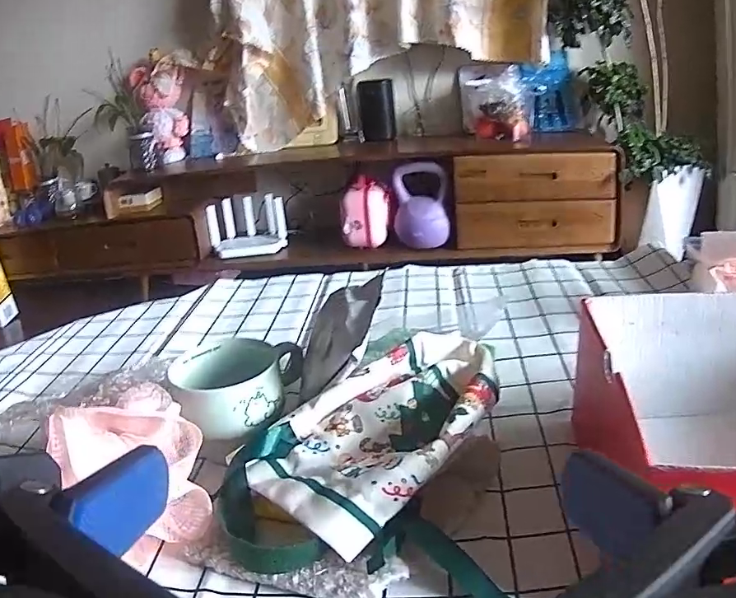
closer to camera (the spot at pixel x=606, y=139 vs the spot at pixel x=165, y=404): The spot at pixel x=165, y=404
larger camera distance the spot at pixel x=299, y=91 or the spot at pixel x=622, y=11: The spot at pixel x=299, y=91
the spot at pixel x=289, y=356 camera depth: 1.6 feet
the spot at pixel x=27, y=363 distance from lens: 2.2 feet
